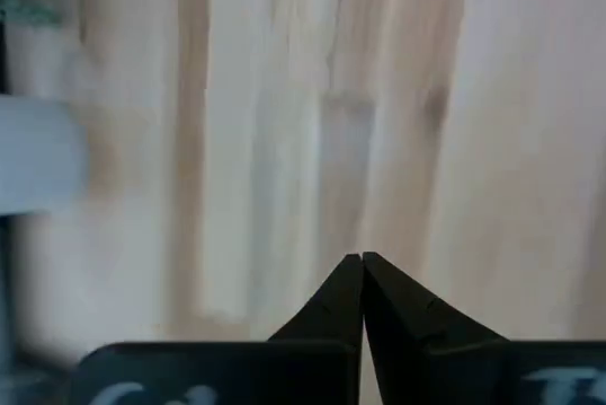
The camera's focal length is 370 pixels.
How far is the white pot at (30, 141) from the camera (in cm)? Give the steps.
Physical size ~ 9.7 cm
Edge pixels: (24, 98), (24, 212)
Size in pixels = 212 - 98 = 114 px
Depth = focal length * physical size / size in pixels = 370 * 9.7 / 114 = 31.5 cm
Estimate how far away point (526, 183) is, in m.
0.213
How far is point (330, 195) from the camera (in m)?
0.256
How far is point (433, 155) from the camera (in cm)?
22.8
